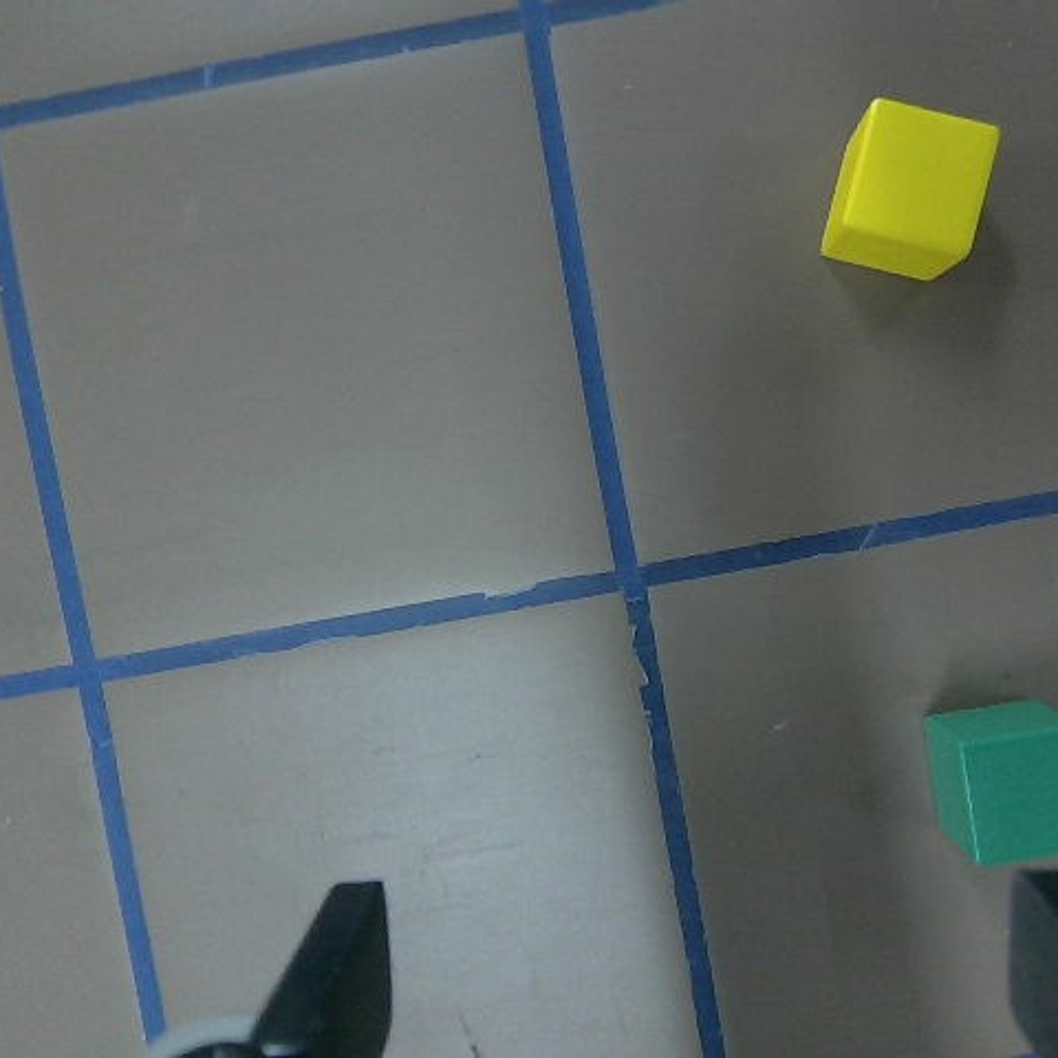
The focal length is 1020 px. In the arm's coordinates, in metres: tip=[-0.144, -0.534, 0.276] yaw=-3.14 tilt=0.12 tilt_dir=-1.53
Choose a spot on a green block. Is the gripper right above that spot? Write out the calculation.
Green block: at (1010, 770)
Spot straight below the gripper: (650, 675)
Offset right in the picture ~ 0.134 m
Offset up in the picture ~ -0.031 m
Picture right, in the arm's axes = (cos(yaw), sin(yaw)) = (cos(-3.14), sin(-3.14)) = (-1.000, -0.002)
Picture up, in the arm's axes = (-sin(yaw), cos(yaw)) = (0.002, -1.000)
Move = offset right * picture right + offset up * picture up = 0.134 * (-1.000, -0.002) + (-0.031) * (0.002, -1.000) = (-0.134, 0.031) m
Goal = tip + move = (-0.144, -0.534) + (-0.134, 0.031) = (-0.278, -0.503) m
Length of the move = sqrt((-0.134)**2 + 0.031**2) = 0.138 m
Lined up (within 0.02 m)? 0.138 >= 0.02, so no
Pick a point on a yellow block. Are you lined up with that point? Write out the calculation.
Yellow block: at (918, 164)
Spot straight below the gripper: (650, 675)
Offset right in the picture ~ 0.101 m
Offset up in the picture ~ 0.195 m
Picture right, in the arm's axes = (cos(yaw), sin(yaw)) = (cos(-3.14), sin(-3.14)) = (-1.000, -0.002)
Picture up, in the arm's axes = (-sin(yaw), cos(yaw)) = (0.002, -1.000)
Move = offset right * picture right + offset up * picture up = 0.101 * (-1.000, -0.002) + 0.195 * (0.002, -1.000) = (-0.101, -0.195) m
Goal = tip + move = (-0.144, -0.534) + (-0.101, -0.195) = (-0.245, -0.729) m
Length of the move = sqrt((-0.101)**2 + (-0.195)**2) = 0.220 m
Lined up (within 0.02 m)? 0.220 >= 0.02, so no
